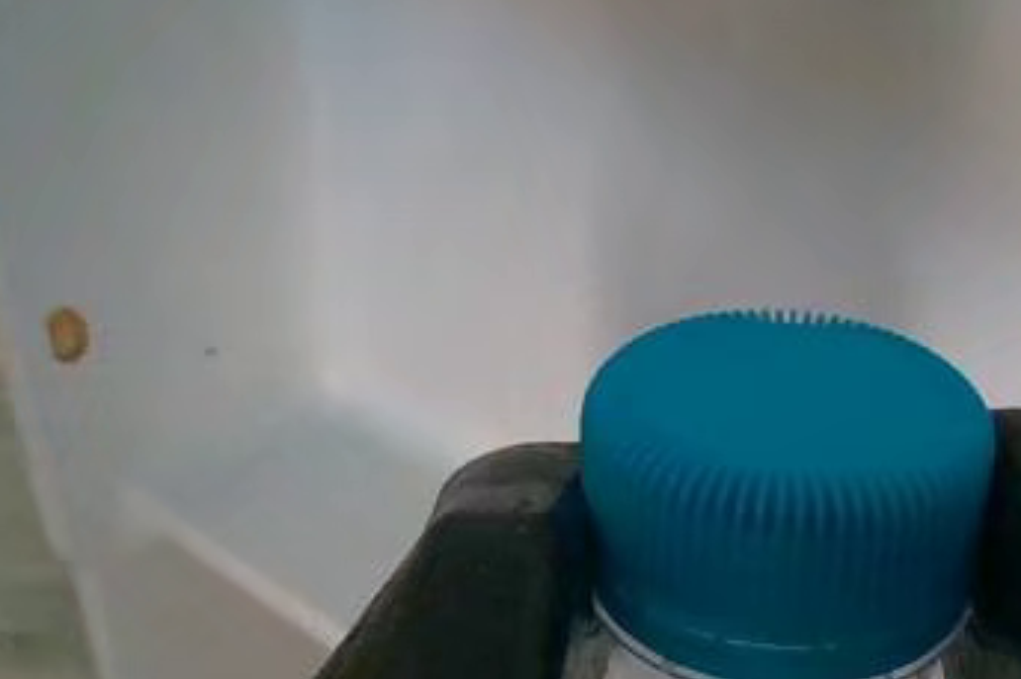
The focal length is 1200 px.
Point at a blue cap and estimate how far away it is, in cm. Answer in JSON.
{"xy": [779, 493], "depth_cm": 7.4}
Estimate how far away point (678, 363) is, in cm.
9.1
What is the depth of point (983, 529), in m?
0.08
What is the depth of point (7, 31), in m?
0.23
